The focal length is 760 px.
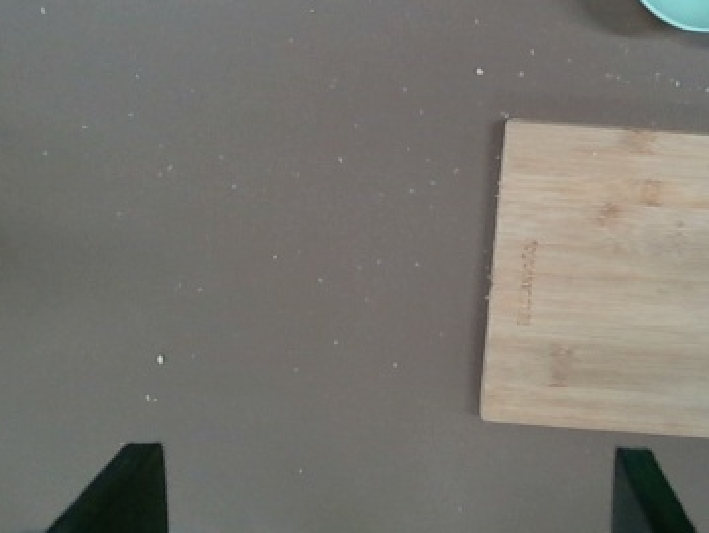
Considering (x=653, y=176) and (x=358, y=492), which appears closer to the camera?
(x=653, y=176)

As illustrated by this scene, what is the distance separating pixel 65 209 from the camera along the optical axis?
61.3 centimetres

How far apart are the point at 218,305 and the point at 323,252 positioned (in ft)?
0.313

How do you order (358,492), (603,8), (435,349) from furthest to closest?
1. (358,492)
2. (435,349)
3. (603,8)

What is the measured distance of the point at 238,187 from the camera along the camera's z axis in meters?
0.586

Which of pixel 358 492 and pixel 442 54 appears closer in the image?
pixel 442 54

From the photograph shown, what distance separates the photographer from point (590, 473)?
0.620 meters

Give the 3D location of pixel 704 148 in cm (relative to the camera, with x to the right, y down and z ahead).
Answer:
(24.9, -8.3, 51.1)

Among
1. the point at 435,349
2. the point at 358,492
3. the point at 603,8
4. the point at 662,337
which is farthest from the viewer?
the point at 358,492

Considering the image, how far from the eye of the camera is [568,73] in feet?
1.713

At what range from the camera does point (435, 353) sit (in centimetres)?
60.6

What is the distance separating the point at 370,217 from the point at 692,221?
23.8 cm

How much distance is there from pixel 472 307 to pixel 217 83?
0.838ft

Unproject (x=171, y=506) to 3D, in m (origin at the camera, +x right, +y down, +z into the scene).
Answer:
(-0.152, 0.201, 0.686)

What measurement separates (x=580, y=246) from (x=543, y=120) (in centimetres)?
9.7

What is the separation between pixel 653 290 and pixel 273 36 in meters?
0.336

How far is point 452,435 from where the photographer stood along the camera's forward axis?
62.7cm

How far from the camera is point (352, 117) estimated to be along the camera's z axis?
1.825ft

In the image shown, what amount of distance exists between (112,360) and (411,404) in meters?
0.244

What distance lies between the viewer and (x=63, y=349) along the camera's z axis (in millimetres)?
653

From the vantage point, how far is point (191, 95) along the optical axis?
1.868 ft

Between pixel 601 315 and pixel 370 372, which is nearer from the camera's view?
pixel 601 315

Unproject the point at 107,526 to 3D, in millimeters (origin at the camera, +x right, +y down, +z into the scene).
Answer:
(-40, 42, 133)
